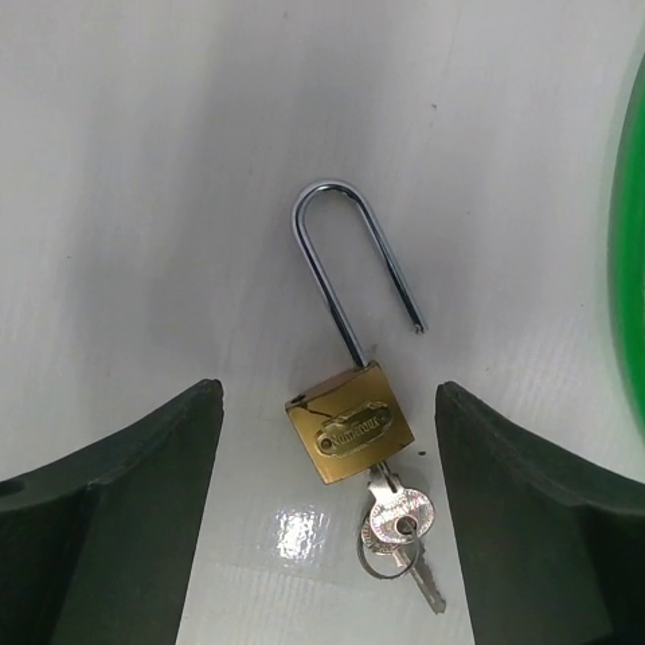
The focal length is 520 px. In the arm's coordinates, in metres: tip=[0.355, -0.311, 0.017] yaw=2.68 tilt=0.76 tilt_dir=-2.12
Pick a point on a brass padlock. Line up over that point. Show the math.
Brass padlock: at (350, 422)
Where the gripper would land: (325, 395)
Error right in the picture ≈ 0.006 m
Error up in the picture ≈ -0.006 m
Picture right, in the arm's axes = (cos(yaw), sin(yaw)) = (cos(2.68), sin(2.68)) = (-0.895, 0.445)
Picture up, in the arm's axes = (-sin(yaw), cos(yaw)) = (-0.445, -0.895)
Move = error right × picture right + error up × picture up = 0.006 × (-0.895, 0.445) + (-0.006) × (-0.445, -0.895) = (-0.003, 0.008) m
Goal = tip + move = (0.355, -0.311) + (-0.003, 0.008) = (0.352, -0.303) m
Length of the move = √((-0.003)² + 0.008²) = 0.009 m
Lined up before moving (within 0.02 m)? 0.009 < 0.02, so yes
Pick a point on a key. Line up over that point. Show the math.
Key: at (399, 504)
Where the gripper would land: (325, 395)
Error right in the picture ≈ 0.022 m
Error up in the picture ≈ -0.034 m
Picture right, in the arm's axes = (cos(yaw), sin(yaw)) = (cos(2.68), sin(2.68)) = (-0.895, 0.445)
Picture up, in the arm's axes = (-sin(yaw), cos(yaw)) = (-0.445, -0.895)
Move = error right × picture right + error up × picture up = 0.022 × (-0.895, 0.445) + (-0.034) × (-0.445, -0.895) = (-0.005, 0.040) m
Goal = tip + move = (0.355, -0.311) + (-0.005, 0.040) = (0.350, -0.271) m
Length of the move = √((-0.005)² + 0.040²) = 0.040 m
Lined up before moving (within 0.02 m)? 0.040 ≥ 0.02, so no
